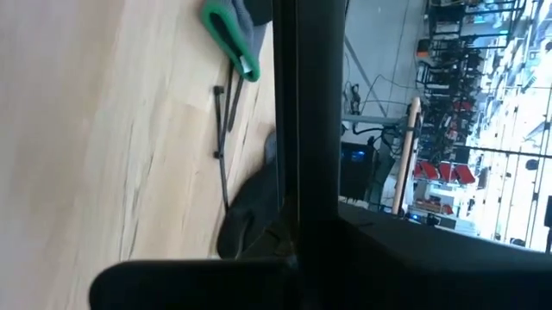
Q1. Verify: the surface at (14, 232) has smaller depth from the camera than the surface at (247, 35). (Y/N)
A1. Y.

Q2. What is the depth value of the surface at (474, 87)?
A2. 391.8 cm.

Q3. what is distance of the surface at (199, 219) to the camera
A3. 25.2 cm.

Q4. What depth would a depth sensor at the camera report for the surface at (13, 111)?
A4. 13.4 cm.

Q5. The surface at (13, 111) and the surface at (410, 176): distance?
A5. 228.8 cm.

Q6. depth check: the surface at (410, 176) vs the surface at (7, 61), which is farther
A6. The surface at (410, 176).

